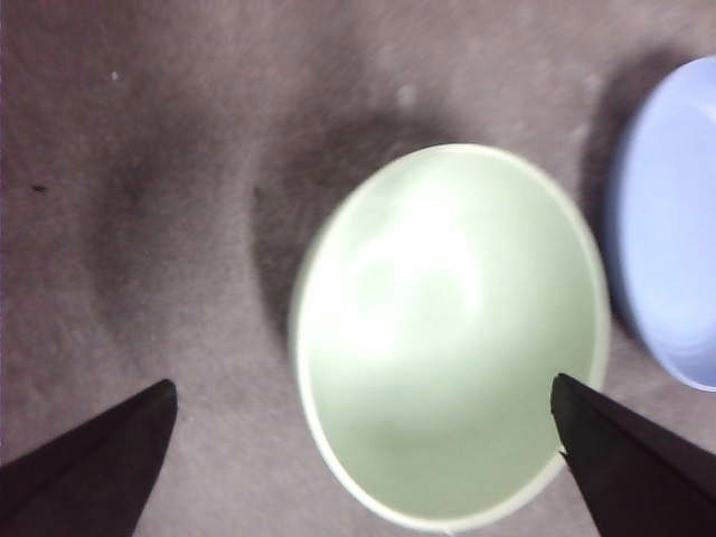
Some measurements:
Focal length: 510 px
- What's the lateral misalignment of the blue plate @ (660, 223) relative to the jaws?
1) left by 18 centimeters 2) right by 18 centimeters
- 2)
- Which direction, left or right, aligns the end effector with the green bowl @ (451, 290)?
1) left 2) right
- 2)
- Is the green bowl still farther away than 22 centimeters along the line the tool tip is pointing?
1) No 2) Yes
- 1)
- find the forward offset of the blue plate from the fingertips along the gripper's pointing direction
1) 40 centimeters 2) 19 centimeters 3) 9 centimeters 4) 4 centimeters
- 2)
